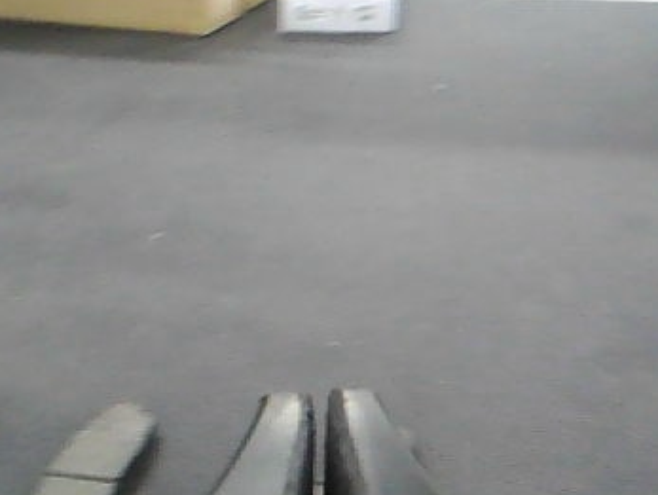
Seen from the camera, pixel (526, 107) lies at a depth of 90.8 centimeters.
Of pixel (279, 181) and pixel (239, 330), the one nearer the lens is pixel (239, 330).
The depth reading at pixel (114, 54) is 106.8 centimeters.
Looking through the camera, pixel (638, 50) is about 109.3 centimeters away.
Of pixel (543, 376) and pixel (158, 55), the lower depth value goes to pixel (543, 376).
